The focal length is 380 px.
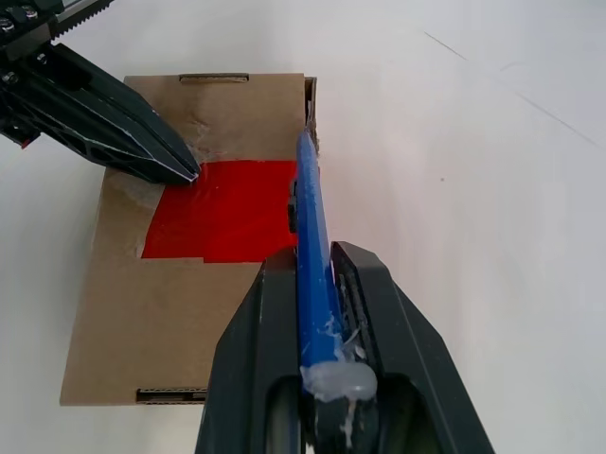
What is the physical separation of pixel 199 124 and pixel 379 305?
13.7 centimetres

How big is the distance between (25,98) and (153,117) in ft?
0.14

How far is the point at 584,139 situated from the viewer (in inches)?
9.54

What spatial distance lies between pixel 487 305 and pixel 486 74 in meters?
0.17

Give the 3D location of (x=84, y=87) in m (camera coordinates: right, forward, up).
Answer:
(-0.081, 0.141, 0.053)

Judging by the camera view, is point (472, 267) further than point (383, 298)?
Yes

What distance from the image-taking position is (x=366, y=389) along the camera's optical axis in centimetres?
5.7

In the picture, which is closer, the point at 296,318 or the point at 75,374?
the point at 296,318

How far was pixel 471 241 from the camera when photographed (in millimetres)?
215

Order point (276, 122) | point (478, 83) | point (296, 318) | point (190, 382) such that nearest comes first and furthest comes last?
1. point (296, 318)
2. point (190, 382)
3. point (276, 122)
4. point (478, 83)

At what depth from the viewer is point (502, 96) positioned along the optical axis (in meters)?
0.26

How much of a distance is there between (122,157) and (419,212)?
16.2 cm

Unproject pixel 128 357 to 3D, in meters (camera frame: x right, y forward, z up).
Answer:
(-0.058, 0.128, -0.045)

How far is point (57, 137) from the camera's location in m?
0.15

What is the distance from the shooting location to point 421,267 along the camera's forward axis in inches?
8.25

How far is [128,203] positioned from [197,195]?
28 mm

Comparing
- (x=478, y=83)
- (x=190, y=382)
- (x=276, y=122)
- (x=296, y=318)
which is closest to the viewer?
(x=296, y=318)

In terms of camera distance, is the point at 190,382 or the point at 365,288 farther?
the point at 190,382

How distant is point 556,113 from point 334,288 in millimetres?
258

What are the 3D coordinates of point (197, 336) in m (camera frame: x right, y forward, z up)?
(-0.035, 0.131, -0.039)

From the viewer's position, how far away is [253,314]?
0.223 ft

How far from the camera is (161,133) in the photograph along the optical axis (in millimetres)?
148

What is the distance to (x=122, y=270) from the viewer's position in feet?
0.47
